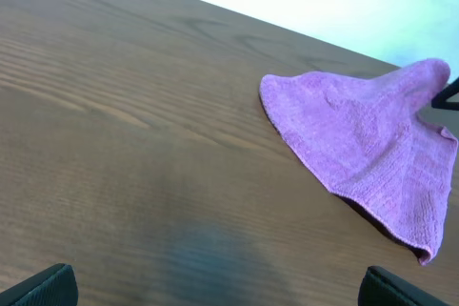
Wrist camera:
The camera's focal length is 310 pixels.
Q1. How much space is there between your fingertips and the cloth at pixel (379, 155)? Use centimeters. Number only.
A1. 35.5

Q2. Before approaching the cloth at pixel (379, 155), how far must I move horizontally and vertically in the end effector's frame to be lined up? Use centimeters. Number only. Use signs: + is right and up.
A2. 20.3, -7.7

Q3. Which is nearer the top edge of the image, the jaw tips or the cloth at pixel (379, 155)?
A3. the cloth at pixel (379, 155)

